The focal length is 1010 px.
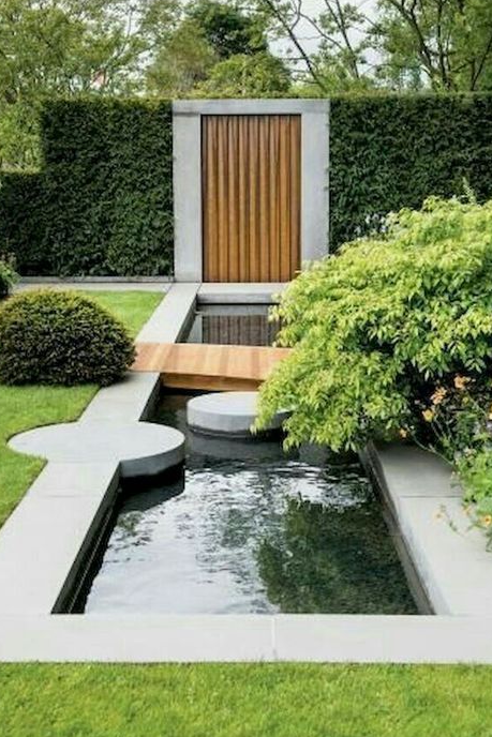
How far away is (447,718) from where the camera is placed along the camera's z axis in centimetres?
284

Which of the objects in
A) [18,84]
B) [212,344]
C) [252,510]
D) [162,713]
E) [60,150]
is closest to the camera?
[162,713]

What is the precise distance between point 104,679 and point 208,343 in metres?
7.15

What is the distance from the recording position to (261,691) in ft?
9.70

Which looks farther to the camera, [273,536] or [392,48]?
[392,48]

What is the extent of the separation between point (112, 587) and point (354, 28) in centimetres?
1849

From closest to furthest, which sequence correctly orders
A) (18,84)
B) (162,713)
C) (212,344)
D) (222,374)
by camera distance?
(162,713), (222,374), (212,344), (18,84)

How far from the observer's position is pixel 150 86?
2433 cm

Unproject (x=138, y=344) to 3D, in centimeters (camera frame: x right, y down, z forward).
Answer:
(-94, -21, 888)

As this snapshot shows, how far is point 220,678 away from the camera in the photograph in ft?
9.93

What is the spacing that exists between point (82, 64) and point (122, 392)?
14143 millimetres

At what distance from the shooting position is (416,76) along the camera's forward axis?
874 inches

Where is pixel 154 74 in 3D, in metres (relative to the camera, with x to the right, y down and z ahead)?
(-2.15, -6.93, 23.73)

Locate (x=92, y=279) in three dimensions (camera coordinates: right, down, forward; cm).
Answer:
(-212, -124, 1404)

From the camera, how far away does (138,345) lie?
8828 mm

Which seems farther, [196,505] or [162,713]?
[196,505]

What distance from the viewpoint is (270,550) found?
470cm

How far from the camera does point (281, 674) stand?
10.0ft

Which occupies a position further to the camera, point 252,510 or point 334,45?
point 334,45

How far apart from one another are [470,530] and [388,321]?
1356 mm

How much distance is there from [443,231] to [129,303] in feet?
21.1

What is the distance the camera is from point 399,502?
4804 millimetres

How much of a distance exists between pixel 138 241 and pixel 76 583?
33.4 feet
